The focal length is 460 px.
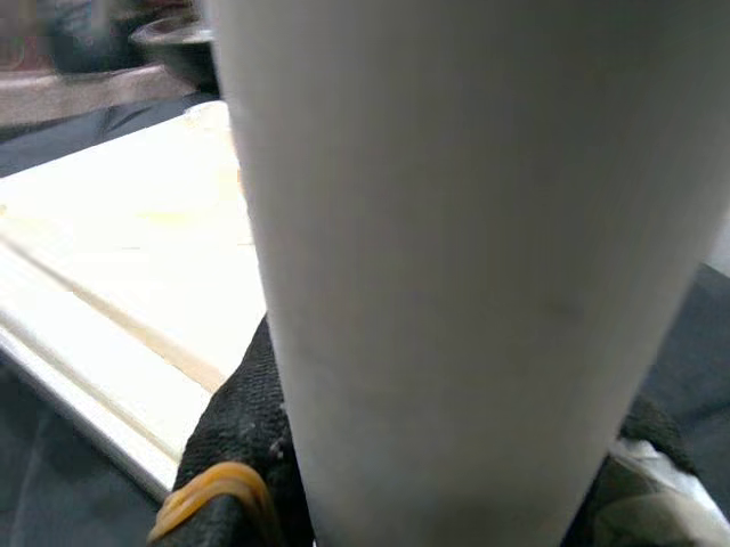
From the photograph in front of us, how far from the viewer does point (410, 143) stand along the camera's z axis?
0.042m

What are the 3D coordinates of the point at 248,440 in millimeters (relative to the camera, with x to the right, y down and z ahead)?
(-15, 22, 60)

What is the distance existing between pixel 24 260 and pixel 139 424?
156mm

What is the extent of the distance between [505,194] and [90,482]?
0.764 feet

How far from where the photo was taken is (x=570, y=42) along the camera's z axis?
0.120 ft

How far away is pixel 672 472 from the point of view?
0.200 ft

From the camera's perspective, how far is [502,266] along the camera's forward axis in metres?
0.047

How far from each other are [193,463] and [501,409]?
39 mm

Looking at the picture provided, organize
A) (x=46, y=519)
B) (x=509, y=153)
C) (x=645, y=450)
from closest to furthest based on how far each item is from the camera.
(x=509, y=153) < (x=645, y=450) < (x=46, y=519)

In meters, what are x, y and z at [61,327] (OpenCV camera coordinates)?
(-0.152, 0.028, 0.231)

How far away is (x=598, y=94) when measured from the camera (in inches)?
1.53

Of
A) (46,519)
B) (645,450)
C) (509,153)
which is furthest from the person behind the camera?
(46,519)

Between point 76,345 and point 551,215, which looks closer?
point 551,215

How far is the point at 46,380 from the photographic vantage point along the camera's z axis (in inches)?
8.27

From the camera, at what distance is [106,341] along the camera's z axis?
0.734 ft

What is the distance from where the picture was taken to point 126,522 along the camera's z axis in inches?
7.52

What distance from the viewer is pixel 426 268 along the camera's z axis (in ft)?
0.156

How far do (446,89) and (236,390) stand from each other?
4.8 centimetres

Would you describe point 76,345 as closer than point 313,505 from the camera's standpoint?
No

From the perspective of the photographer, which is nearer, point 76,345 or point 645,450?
point 645,450

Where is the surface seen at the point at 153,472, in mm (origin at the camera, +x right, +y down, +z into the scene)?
(-77, 74, 169)

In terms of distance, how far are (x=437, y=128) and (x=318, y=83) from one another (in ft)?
0.040
